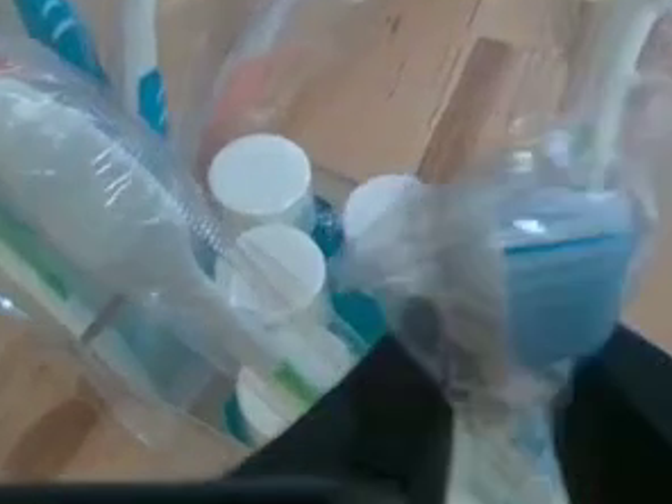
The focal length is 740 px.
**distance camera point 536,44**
31.6 cm

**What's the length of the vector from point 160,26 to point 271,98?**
6.5 cm

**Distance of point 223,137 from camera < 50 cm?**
yes

